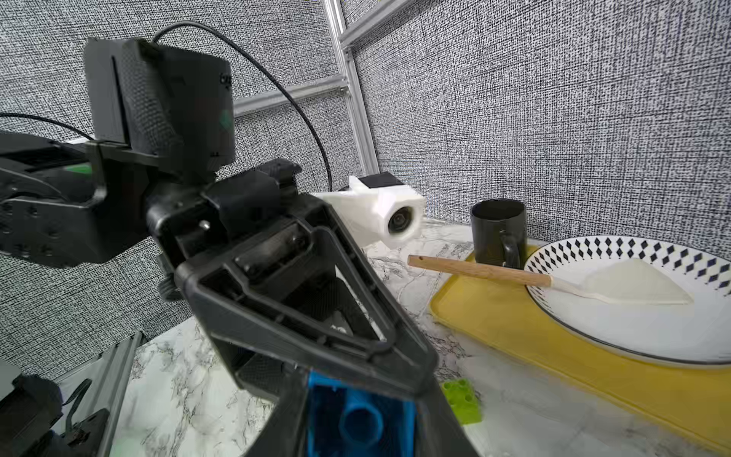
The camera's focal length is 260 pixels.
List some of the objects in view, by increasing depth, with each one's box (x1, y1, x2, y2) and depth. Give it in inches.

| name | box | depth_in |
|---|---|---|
| white spatula | [408, 255, 693, 305] | 12.9 |
| black mug | [471, 199, 527, 269] | 15.5 |

